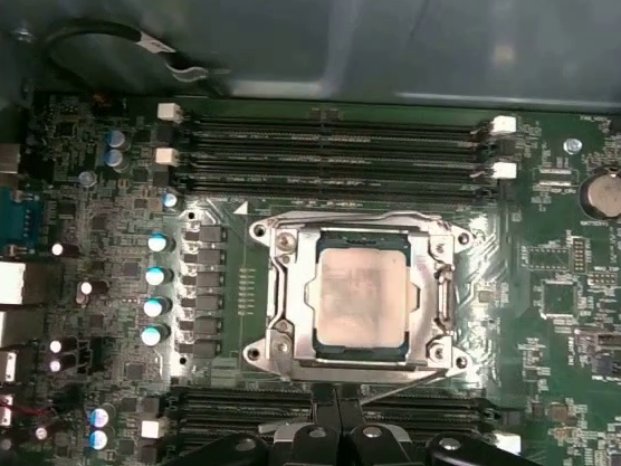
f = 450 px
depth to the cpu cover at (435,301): 196 millimetres
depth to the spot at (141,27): 159 millimetres
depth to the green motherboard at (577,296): 204 millimetres
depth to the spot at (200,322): 195 millimetres
